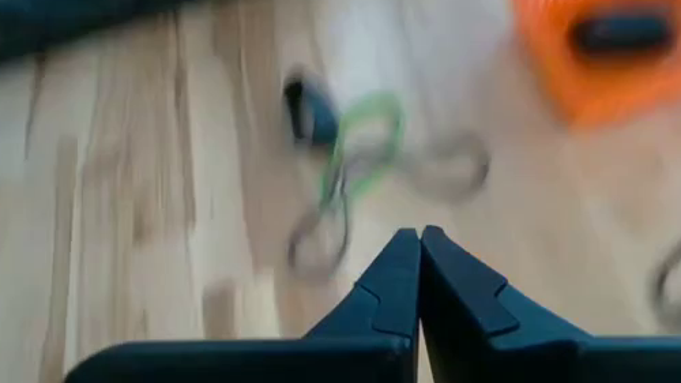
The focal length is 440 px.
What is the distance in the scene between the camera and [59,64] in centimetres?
36.6

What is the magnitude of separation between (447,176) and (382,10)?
0.438 feet

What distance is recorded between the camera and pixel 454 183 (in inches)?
9.78

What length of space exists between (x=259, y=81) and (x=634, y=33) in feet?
0.766

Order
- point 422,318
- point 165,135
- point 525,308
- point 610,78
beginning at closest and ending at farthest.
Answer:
point 525,308
point 422,318
point 610,78
point 165,135

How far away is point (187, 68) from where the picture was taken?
0.330 meters

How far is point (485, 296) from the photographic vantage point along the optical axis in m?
0.068

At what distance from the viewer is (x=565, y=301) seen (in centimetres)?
21.3

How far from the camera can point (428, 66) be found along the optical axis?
279 mm

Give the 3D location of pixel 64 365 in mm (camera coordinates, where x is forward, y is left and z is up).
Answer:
(275, 159, -100)

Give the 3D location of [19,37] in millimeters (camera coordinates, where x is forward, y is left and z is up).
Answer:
(356, 246, 119)

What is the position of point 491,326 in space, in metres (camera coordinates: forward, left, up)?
(0.059, -0.021, -0.018)

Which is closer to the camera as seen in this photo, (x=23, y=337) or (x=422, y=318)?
(x=422, y=318)

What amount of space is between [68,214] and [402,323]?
314 mm

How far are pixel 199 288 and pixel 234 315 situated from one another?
2.9 cm

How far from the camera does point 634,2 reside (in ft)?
0.823

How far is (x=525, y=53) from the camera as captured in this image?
0.263 meters

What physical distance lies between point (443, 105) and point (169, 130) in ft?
0.615

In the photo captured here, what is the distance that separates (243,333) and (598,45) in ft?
0.843

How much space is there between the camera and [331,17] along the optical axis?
313mm

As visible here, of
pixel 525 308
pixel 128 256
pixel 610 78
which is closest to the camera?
pixel 525 308

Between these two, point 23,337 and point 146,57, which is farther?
point 146,57
